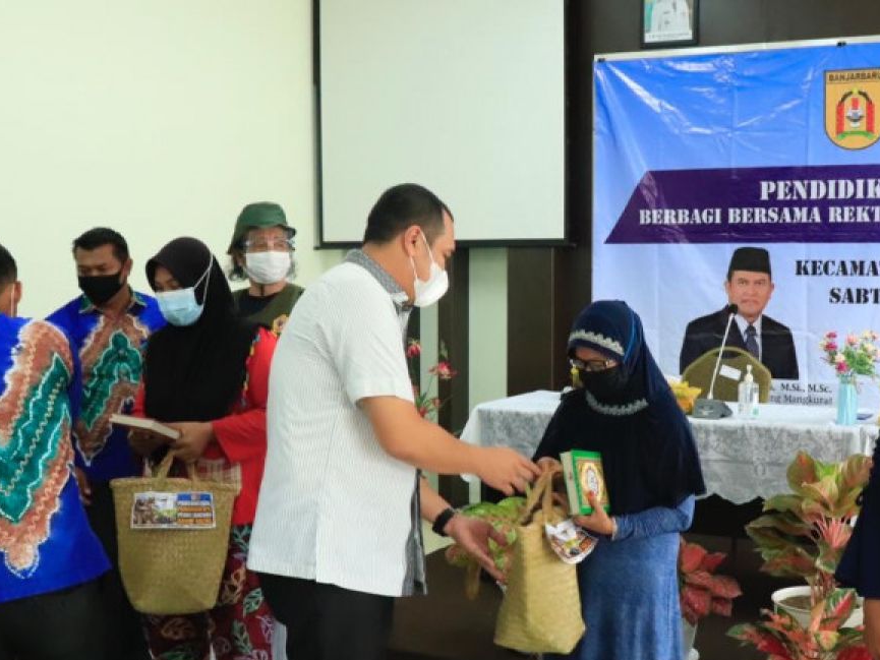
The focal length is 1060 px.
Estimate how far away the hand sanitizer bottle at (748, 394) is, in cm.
411.3
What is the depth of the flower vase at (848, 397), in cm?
391.4
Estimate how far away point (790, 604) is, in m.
3.289
